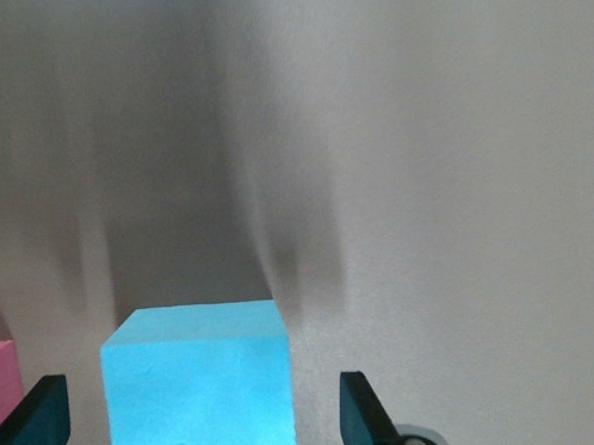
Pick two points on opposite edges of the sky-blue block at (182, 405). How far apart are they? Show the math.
True size: about 5.7 cm
Opposite edges: (108, 412), (291, 395)
Size in the image = sqrt((291 - 108)^2 + (412 - 395)^2) = 184 px
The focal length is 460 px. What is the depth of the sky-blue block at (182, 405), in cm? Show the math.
Distance = focal length * true size / size in the image = 460 * 5.7 / 184 = 14.2 cm
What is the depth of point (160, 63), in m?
0.204
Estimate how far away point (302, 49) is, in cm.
20.4
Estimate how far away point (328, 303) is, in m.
0.204
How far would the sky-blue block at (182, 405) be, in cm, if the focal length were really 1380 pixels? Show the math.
Distance = focal length * true size / size in the image = 1380 * 5.7 / 184 = 42.8 cm
